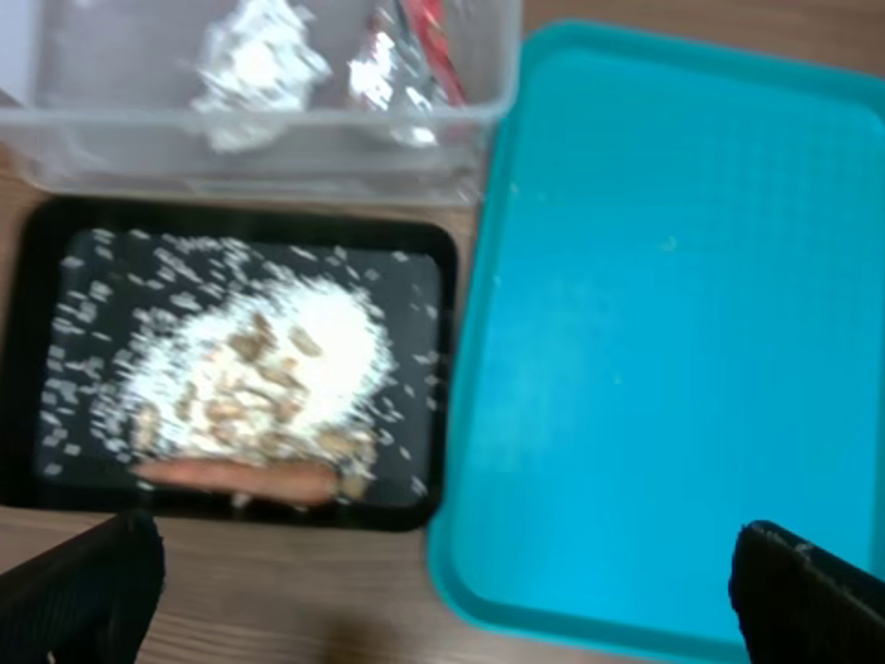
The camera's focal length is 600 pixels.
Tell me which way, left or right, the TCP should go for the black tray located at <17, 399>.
Left.
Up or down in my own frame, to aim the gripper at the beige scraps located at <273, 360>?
Down.
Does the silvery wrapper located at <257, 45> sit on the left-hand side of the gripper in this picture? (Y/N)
Y.
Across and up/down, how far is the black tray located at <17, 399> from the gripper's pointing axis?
Left 26.5 centimeters and down 12.3 centimeters.
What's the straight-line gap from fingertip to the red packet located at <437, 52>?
Around 38.0 centimeters.
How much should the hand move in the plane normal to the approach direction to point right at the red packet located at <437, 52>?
Left 0.9 centimeters and up 6.5 centimeters.
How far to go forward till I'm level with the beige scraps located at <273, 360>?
Around 26.6 centimeters.
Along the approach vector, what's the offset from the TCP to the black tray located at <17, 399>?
Around 23.7 centimeters.
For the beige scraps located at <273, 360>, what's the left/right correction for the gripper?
Left 11.3 centimeters.
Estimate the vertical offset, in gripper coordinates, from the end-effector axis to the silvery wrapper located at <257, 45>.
Up 7.0 centimeters.
